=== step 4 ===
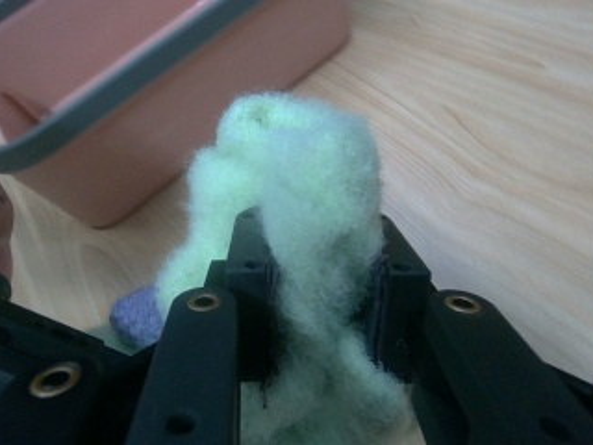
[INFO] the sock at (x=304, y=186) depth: 7.5 cm
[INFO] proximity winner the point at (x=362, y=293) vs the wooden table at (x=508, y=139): the point at (x=362, y=293)
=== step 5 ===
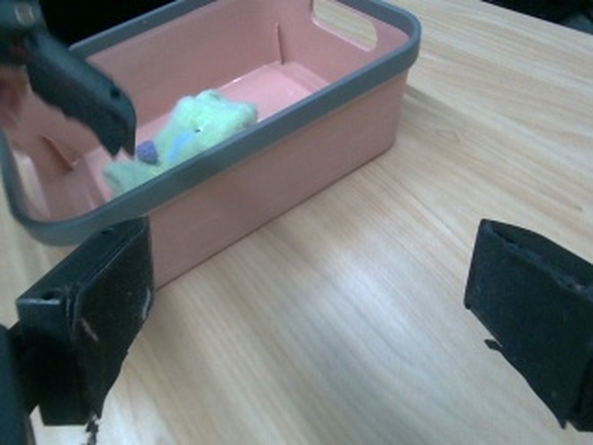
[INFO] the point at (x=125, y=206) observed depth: 19.5 cm
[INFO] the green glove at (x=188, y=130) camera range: 28.0 cm
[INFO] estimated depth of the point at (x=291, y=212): 29.0 cm
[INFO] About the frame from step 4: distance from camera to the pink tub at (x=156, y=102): 22.4 cm
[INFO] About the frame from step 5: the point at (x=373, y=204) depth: 28.7 cm
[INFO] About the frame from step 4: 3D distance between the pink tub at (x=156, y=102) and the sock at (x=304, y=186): 18.0 cm
